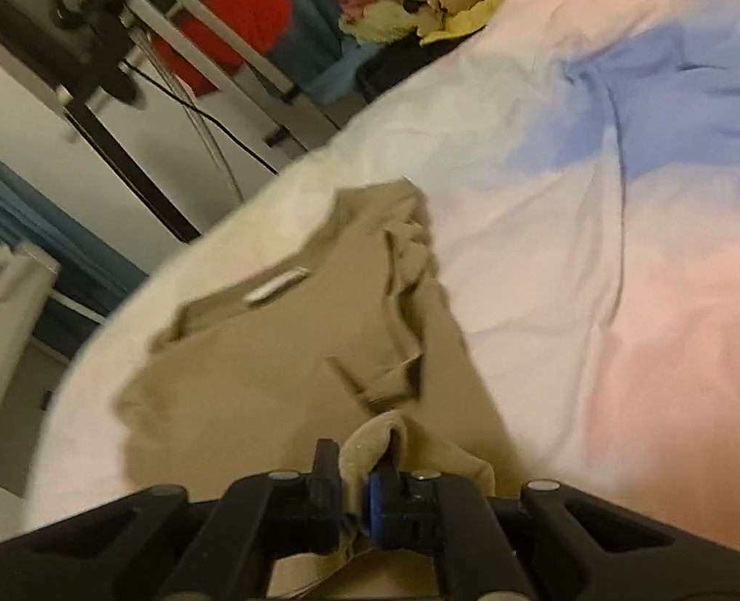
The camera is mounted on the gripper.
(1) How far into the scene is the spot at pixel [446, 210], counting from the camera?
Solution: 13.5 inches
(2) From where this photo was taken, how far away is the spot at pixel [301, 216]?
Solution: 18.8 inches
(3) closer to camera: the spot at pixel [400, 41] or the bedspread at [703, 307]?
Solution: The bedspread at [703, 307]
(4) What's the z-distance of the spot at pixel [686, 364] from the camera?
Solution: 7.6 inches
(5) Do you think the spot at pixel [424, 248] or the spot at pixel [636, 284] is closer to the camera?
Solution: The spot at pixel [636, 284]
